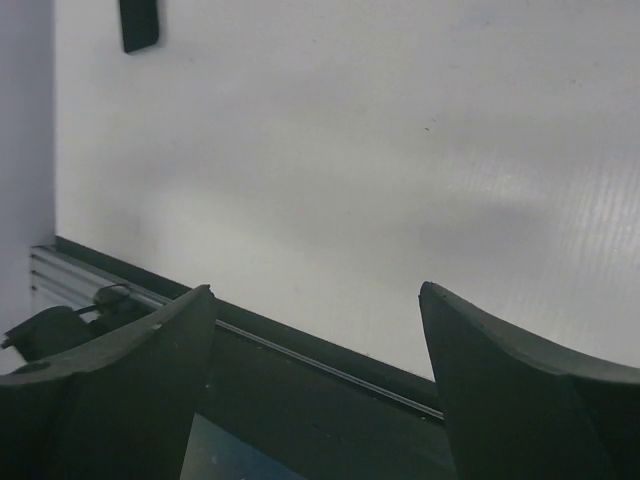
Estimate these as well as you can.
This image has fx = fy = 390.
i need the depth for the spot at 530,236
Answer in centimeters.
From the lens, the spot at 530,236 is about 29.8 cm away.
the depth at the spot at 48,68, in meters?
The spot at 48,68 is at a depth of 0.641 m.
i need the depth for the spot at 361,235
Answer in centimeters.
The spot at 361,235 is at a depth of 36.8 cm.
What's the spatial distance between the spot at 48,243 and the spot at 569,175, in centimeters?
The vector from the spot at 48,243 to the spot at 569,175 has a length of 79.6 cm.
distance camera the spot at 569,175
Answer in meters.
The distance between the lens and the spot at 569,175 is 0.281 m.
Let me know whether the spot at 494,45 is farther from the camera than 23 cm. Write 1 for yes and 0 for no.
1
